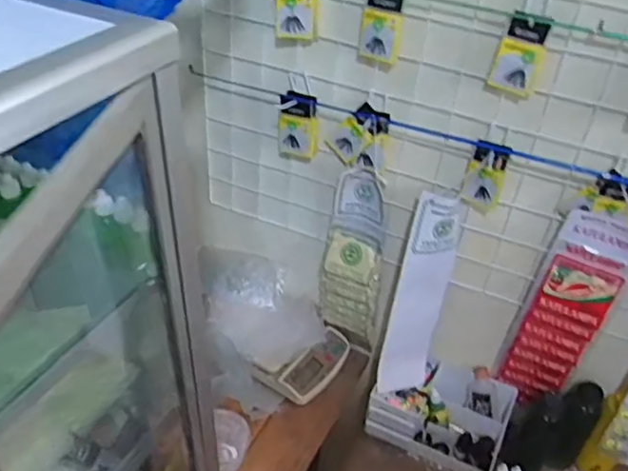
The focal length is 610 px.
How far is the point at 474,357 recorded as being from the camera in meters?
1.042

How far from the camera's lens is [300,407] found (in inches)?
39.92

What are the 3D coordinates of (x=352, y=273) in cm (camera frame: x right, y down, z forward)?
(6.3, 6.2, 100.2)

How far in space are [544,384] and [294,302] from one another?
0.445 metres

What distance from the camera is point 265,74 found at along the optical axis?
2.979ft

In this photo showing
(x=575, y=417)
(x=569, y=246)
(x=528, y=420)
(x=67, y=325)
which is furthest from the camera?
(x=528, y=420)

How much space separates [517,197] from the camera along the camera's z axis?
0.856m

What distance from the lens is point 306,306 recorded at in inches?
43.29

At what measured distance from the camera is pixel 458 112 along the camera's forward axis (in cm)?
82.7

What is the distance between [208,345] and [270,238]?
0.701 feet

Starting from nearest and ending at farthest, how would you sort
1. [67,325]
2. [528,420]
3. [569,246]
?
[67,325] → [569,246] → [528,420]

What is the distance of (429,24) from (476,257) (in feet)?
1.157

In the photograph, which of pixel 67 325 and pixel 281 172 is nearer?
pixel 67 325

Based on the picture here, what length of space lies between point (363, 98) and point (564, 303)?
41.3 cm

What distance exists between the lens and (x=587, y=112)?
0.750 metres

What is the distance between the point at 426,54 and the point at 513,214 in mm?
259

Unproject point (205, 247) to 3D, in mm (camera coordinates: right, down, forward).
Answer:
(-196, 22, 1118)

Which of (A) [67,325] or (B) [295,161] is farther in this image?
(B) [295,161]

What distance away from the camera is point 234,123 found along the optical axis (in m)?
0.986

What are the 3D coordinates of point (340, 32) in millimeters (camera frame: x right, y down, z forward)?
(35, -271, 821)

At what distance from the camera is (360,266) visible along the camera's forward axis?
0.994 meters

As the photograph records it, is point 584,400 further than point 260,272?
No

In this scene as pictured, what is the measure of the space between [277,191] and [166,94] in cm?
55.2
